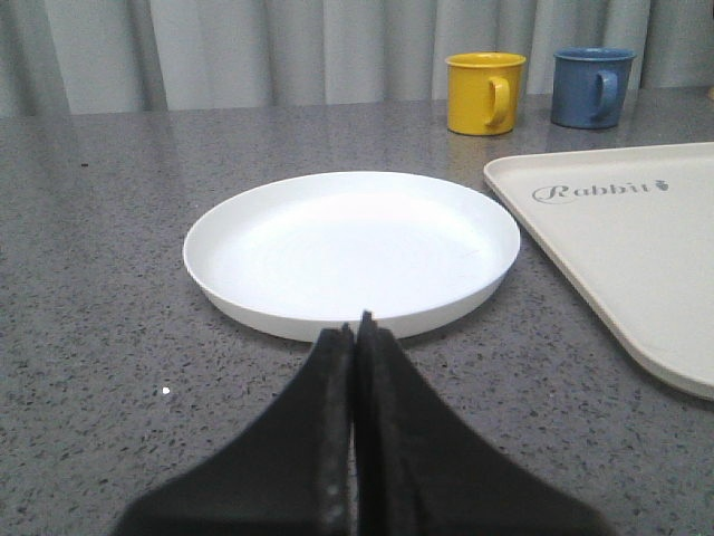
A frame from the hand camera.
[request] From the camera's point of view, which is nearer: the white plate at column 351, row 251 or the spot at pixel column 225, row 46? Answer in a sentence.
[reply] The nearer to the camera, of the white plate at column 351, row 251 and the spot at pixel column 225, row 46, is the white plate at column 351, row 251.
